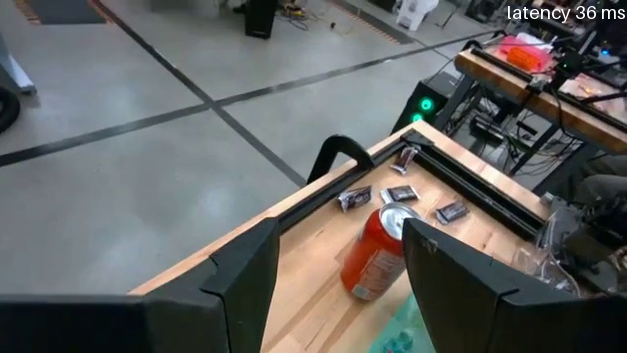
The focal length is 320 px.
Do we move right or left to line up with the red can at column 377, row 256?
Horizontally, the red can at column 377, row 256 is offset from the gripper to the right.

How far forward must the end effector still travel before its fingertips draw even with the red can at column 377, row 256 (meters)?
Measured along the approach axis, the fingertips are short of the red can at column 377, row 256 by 0.196 m.

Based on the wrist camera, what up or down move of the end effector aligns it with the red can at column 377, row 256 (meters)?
In the gripper's frame, the red can at column 377, row 256 sits relative to its pointing line, up or down, at 0.139 m down.

